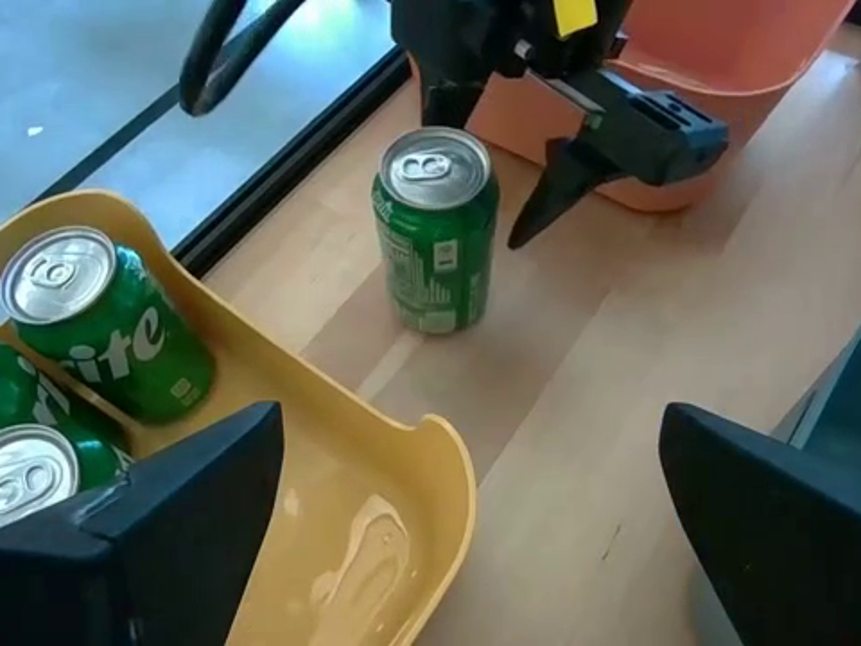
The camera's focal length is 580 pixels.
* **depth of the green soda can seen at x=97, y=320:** 10.4 in.
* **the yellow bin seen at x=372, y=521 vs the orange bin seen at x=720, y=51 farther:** The orange bin.
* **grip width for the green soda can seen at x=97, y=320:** 2.4 in.
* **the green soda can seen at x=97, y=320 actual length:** 4.8 in.
